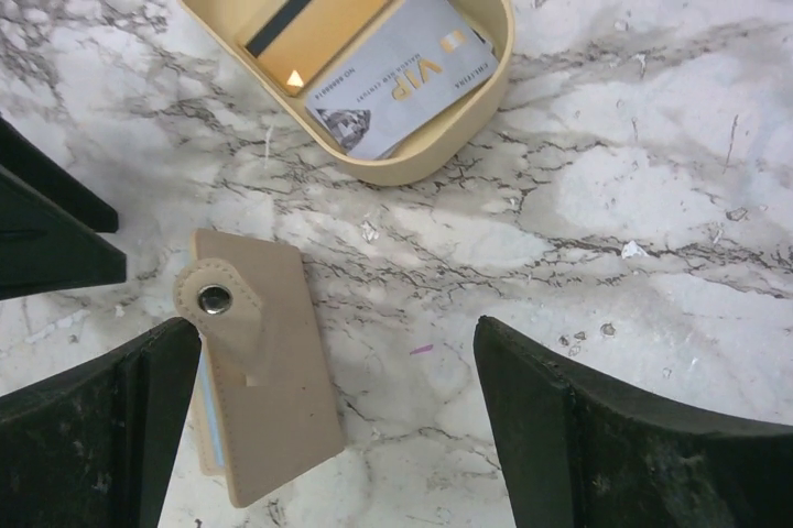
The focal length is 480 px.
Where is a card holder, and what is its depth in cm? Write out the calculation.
Pixel: (264, 413)
Endpoints: (229, 234), (278, 486)
Span in the image = √((278 - 229)² + (486 - 234)²) = 257 px
True span ≈ 10.3 cm
Distance = focal length · true span / span in the image = 480 · 10.3 / 257 = 19.2 cm
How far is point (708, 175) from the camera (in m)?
0.209
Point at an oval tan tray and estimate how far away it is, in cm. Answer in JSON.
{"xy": [434, 143], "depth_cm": 20.2}
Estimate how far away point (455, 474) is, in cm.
22.3
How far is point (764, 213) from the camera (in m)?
0.201
